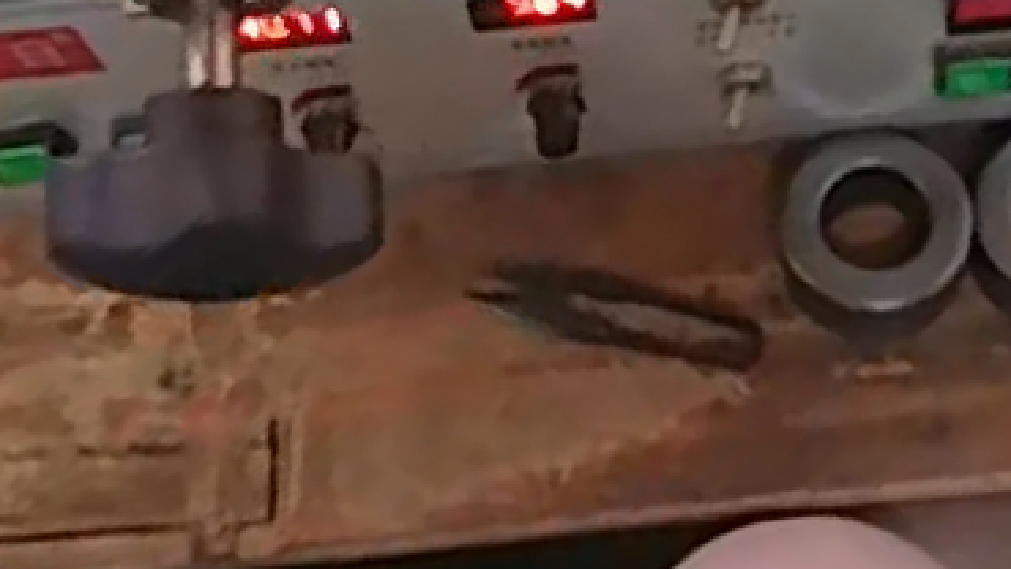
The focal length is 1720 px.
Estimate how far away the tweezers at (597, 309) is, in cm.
57.9
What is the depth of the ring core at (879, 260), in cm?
56.7
